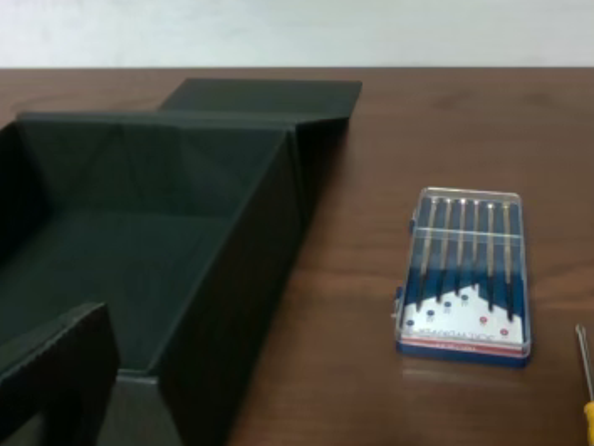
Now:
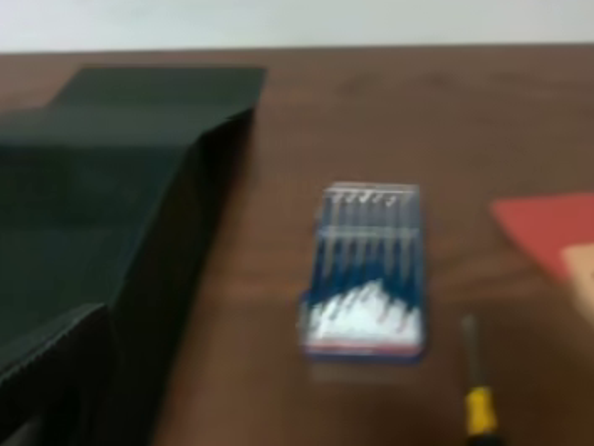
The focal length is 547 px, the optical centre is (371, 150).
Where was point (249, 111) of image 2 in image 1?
[344, 119]
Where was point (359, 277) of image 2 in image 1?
[459, 277]
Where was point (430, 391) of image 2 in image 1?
[540, 399]
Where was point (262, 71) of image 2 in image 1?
[358, 84]
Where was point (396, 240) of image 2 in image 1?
[498, 245]
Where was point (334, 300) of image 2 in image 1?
[432, 298]
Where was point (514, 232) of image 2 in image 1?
out of view
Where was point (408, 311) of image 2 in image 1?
[512, 314]
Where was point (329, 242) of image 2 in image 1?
[426, 242]
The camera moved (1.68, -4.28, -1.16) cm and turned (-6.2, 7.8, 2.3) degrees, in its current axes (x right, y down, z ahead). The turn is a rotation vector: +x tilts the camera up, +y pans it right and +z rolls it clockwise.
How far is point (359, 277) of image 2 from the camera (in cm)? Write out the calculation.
Match in image 1: (459, 277)
Lens distortion: small
Corrected for the turn = (459, 277) rotated by (6.2, -7.8, -2.3) degrees = (387, 213)
Disparity in y = 213 - 277 = -64 px
Pixels from centre = 213 - 150 = 63 px
Depth = (focal length * move down - pixels from centre * move ahead) / disparity = (547 * (-4.28) - 63 * (-1.16)) / (-64) = (-2341.16 - (-73.08)) / (-64) = -2268.08 / (-64) = 35.4 cm
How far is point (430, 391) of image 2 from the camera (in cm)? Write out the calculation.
Match in image 1: (540, 399)
Lens distortion: small
Corrected for the turn = (540, 399) rotated by (6.2, -7.8, -2.3) degrees = (464, 319)
Disparity in y = 319 - 391 = -72 px
Pixels from centre = 319 - 150 = 169 px
Depth = (focal length * move down - pixels from centre * move ahead) / disparity = (547 * (-4.28) - 169 * (-1.16)) / (-72) = (-2341.16 - (-196.04)) / (-72) = -2145.12 / (-72) = 29.8 cm
